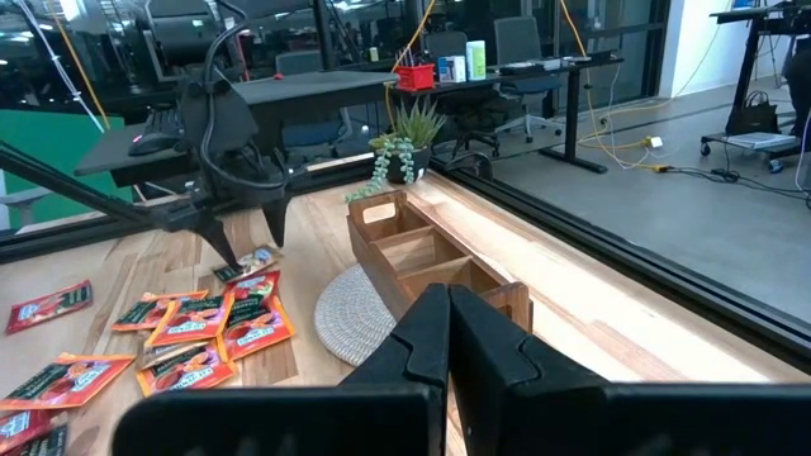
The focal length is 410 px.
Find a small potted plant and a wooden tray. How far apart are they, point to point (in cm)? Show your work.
Small potted plant: at (401, 147), depth ≈ 69.3 cm
Wooden tray: at (412, 257), depth ≈ 41.7 cm
Difference in the image plane ≈ 16.9 cm
Depth difference = 69.3 − 41.7 = 27.6 cm
Straight-line distance = √(difference in the image plane² + depth difference²) = √(16.9² + 27.6²) = 32.4 cm
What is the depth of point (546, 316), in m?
0.363
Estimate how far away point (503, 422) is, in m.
0.061
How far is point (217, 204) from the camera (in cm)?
45.1
